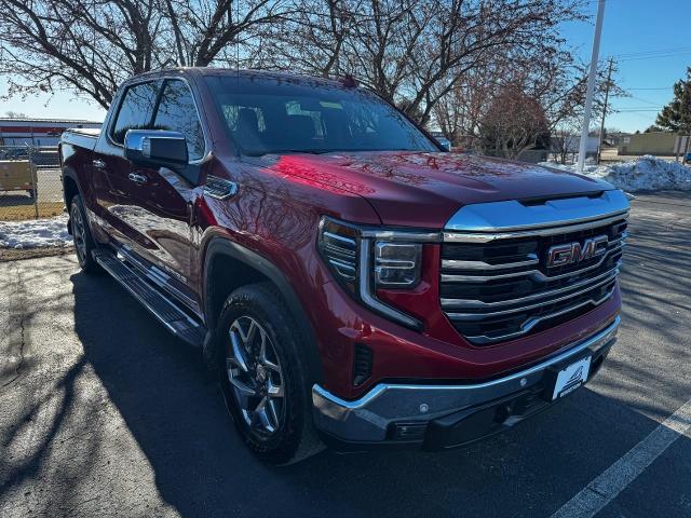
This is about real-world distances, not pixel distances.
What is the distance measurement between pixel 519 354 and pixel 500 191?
0.68 meters

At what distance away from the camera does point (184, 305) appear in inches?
142

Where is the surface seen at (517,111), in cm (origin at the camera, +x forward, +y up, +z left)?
(1205, 346, -404)

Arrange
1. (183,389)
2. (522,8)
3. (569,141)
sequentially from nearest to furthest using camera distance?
(183,389) → (522,8) → (569,141)

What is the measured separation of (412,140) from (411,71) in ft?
19.4

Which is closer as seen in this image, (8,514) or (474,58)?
(8,514)

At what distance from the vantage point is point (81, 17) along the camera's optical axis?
285 inches

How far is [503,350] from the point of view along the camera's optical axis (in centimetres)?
209

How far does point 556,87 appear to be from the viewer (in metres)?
12.0

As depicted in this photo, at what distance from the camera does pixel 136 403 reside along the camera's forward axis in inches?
127

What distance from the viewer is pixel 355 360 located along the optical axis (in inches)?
78.2

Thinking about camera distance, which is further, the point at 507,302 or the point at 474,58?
the point at 474,58

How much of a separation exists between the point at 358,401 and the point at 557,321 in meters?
1.04

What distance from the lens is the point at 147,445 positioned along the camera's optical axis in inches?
110

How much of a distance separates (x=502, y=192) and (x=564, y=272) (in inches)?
18.8

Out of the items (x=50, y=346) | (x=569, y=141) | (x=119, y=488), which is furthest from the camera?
(x=569, y=141)

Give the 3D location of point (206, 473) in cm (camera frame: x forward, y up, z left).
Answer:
(259, -108, 70)

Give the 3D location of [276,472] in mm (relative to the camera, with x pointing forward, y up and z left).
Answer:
(2594, -1078, 346)

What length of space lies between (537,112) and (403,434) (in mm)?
12136

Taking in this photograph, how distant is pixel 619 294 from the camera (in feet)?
9.74

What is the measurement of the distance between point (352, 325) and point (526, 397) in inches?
33.3

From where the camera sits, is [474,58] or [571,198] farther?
[474,58]

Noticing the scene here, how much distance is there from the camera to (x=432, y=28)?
8484mm
